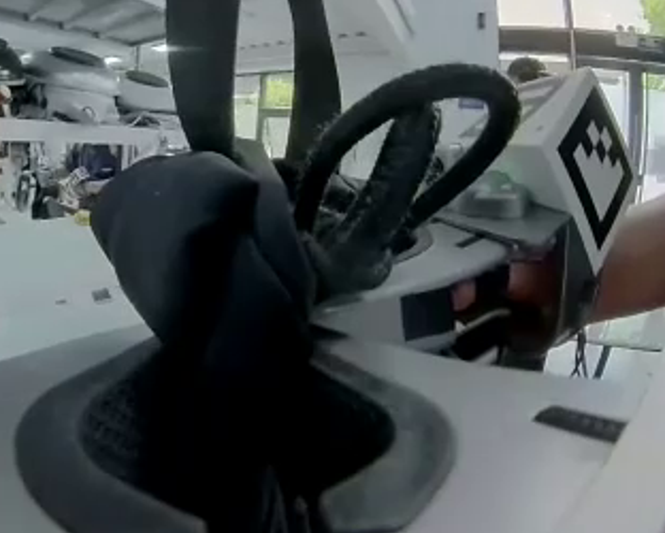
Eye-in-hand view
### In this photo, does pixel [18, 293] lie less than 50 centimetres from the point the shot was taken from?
nope

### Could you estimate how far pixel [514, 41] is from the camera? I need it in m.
3.427 metres from the camera.

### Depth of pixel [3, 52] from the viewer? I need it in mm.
Depth: 407 millimetres.

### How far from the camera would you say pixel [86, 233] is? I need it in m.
Somewhere near 1.048 metres.

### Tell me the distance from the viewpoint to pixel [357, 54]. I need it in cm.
It's about 379.7 centimetres away.

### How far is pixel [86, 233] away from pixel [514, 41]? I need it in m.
The distance is about 4.928 metres.

